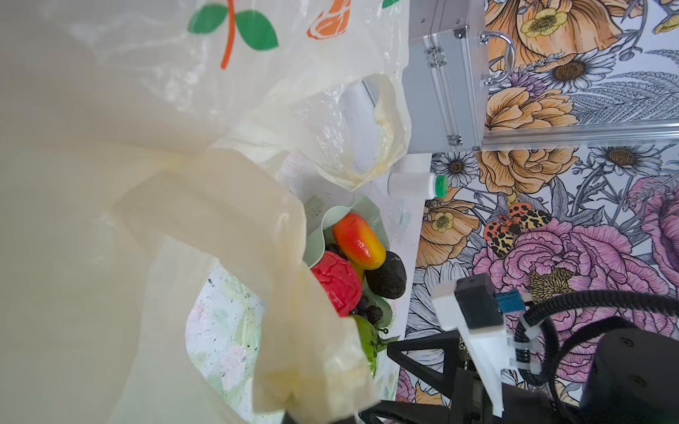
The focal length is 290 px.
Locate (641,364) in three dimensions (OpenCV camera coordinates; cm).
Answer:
(17.4, 8.2, 18.5)

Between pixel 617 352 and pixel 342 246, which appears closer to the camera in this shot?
pixel 617 352

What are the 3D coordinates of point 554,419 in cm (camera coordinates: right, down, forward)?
(15.4, 14.0, 22.8)

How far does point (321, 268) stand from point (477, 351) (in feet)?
0.494

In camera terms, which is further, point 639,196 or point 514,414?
point 639,196

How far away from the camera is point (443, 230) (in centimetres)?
89.0

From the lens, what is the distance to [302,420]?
0.069m

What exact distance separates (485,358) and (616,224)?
0.730 m

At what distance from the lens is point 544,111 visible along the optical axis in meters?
0.766

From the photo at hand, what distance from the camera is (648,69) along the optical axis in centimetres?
60.6

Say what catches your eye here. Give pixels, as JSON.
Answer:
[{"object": "fruits", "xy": [359, 277]}]

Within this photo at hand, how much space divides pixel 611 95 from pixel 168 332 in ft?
3.024

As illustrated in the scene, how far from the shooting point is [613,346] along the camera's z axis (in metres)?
0.196

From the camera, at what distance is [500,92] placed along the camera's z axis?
2.407 ft

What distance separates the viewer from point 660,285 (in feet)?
2.157

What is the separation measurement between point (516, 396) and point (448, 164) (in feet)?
2.564

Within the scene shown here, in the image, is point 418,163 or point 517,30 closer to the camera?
point 517,30

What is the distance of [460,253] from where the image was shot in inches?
33.44
